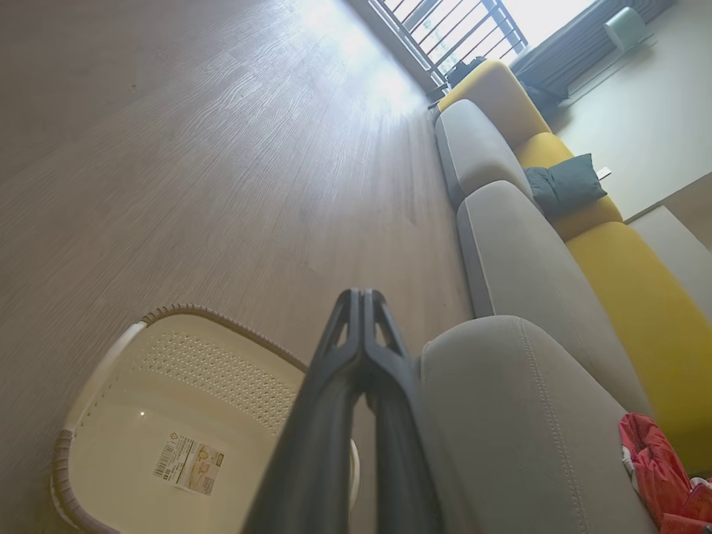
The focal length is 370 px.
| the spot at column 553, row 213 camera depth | 197.2 cm |
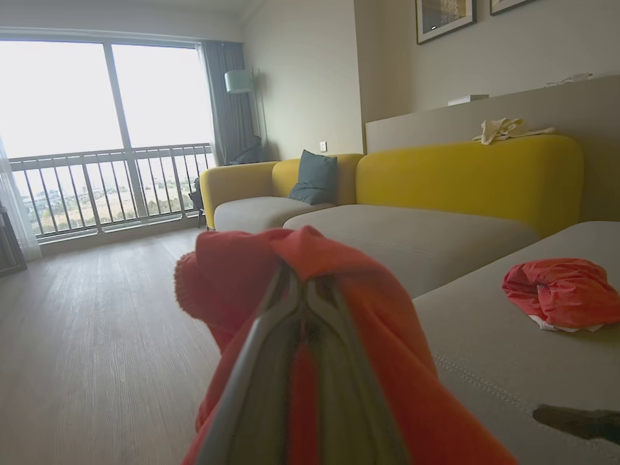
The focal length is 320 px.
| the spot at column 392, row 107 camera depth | 241.1 cm |
